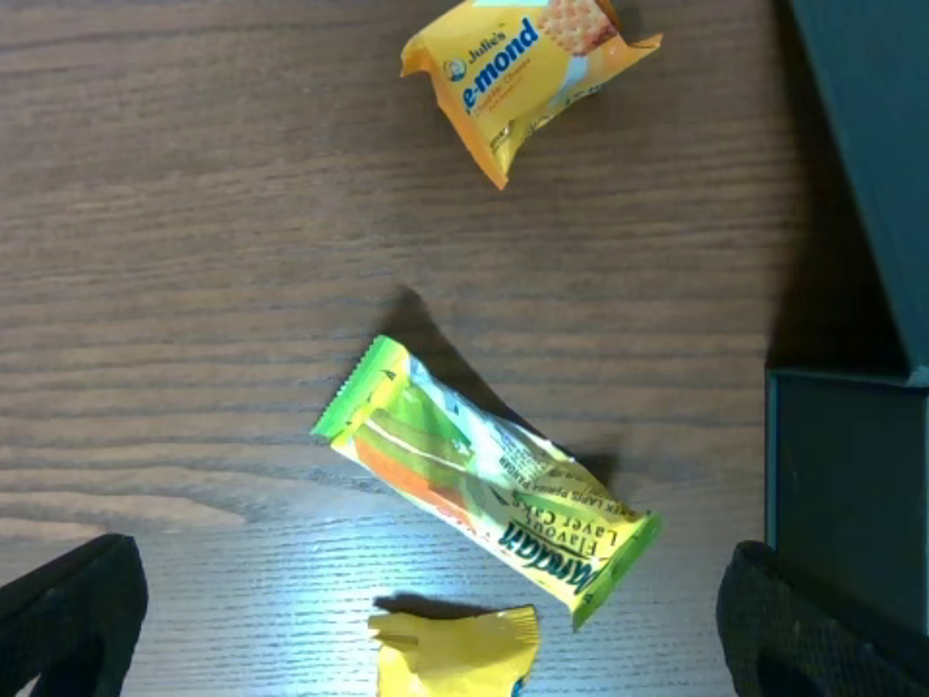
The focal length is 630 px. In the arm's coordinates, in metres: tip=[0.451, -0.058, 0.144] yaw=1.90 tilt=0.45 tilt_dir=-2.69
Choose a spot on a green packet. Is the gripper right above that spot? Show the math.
Green packet: pixel (488, 475)
Where the gripper would land: (446, 444)
Error right in the picture ≈ 0.015 m
Error up in the picture ≈ -0.012 m
Picture right, in the arm's axes = (cos(yaw), sin(yaw)) = (cos(1.90), sin(1.90)) = (-0.323, 0.946)
Picture up, in the arm's axes = (-sin(yaw), cos(yaw)) = (-0.946, -0.323)
Move = error right × picture right + error up × picture up = 0.015 × (-0.323, 0.946) + (-0.012) × (-0.946, -0.323) = (0.007, 0.018) m
Goal = tip + move = (0.451, -0.058) + (0.007, 0.018) = (0.458, -0.040) m
Length of the move = √(0.007² + 0.018²) = 0.019 m
Lined up (within 0.02 m)? 0.019 < 0.02, so yes
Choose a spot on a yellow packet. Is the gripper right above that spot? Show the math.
Yellow packet: pixel (446, 657)
Where the gripper would land: (446, 444)
Error right in the picture ≈ 0.000 m
Error up in the picture ≈ -0.079 m
Picture right, in the arm's axes = (cos(yaw), sin(yaw)) = (cos(1.90), sin(1.90)) = (-0.323, 0.946)
Picture up, in the arm's axes = (-sin(yaw), cos(yaw)) = (-0.946, -0.323)
Move = error right × picture right + error up × picture up = 0.000 × (-0.323, 0.946) + (-0.079) × (-0.946, -0.323) = (0.075, 0.026) m
Goal = tip + move = (0.451, -0.058) + (0.075, 0.026) = (0.526, -0.032) m
Length of the move = √(0.075² + 0.026²) = 0.079 m
Lined up (within 0.02 m)? 0.079 ≥ 0.02, so no
